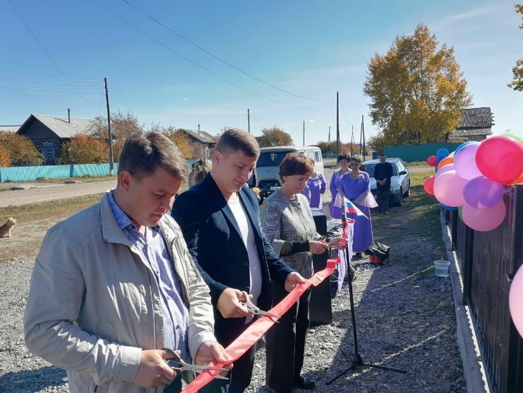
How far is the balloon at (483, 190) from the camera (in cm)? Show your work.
Opposite edges: (463, 191), (504, 191)
Actual size ≈ 31.5 cm
Size in pixels = 504 - 463 = 41 px
Focal length ≈ 420 px
Distance = focal length × actual size / size in pixels = 420 × 31.5 / 41 = 322.7 cm
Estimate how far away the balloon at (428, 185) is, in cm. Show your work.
Opposite edges: (431, 175), (430, 195)
Actual size ≈ 22.4 cm
Size in pixels = √((431 - 430)² + (195 - 175)²) = 20 px
Distance = focal length × actual size / size in pixels = 420 × 22.4 / 20 = 470.4 cm
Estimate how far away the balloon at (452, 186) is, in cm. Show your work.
Opposite edges: (452, 169), (452, 207)
Actual size ≈ 33.0 cm
Size in pixels = 207 - 169 = 38 px
Distance = focal length × actual size / size in pixels = 420 × 33.0 / 38 = 364.7 cm
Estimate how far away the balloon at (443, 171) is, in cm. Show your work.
Opposite edges: (435, 174), (453, 166)
Actual size ≈ 19.4 cm
Size in pixels = √((453 - 435)² + (174 - 166)²) = 20 px
Distance = focal length × actual size / size in pixels = 420 × 19.4 / 20 = 407.4 cm
